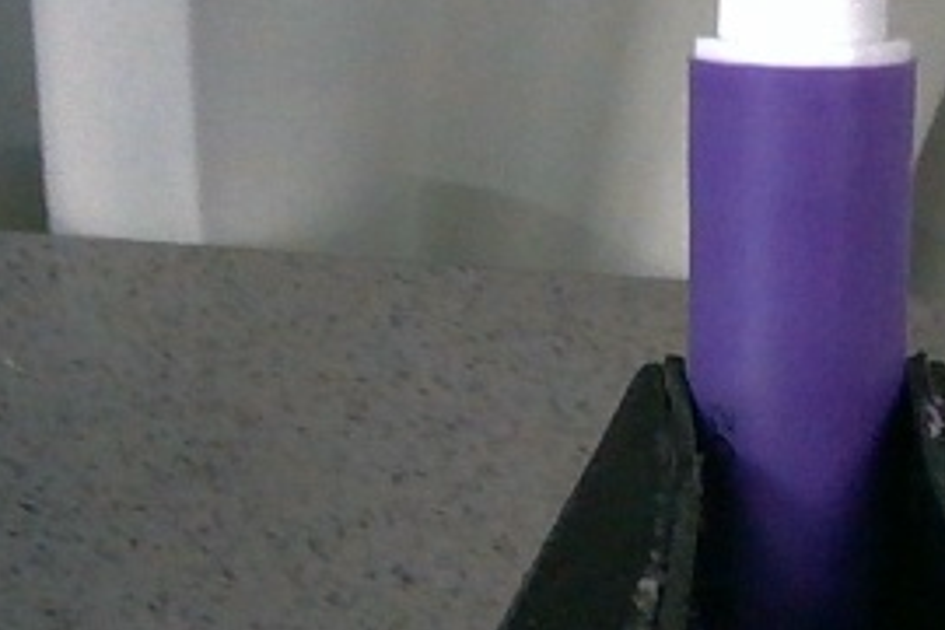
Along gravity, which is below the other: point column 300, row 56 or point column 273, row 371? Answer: Point column 273, row 371.
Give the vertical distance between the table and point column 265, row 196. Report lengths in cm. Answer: 1.7 cm.
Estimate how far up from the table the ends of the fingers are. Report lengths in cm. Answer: 19.4 cm.
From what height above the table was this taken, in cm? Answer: 26.7 cm.
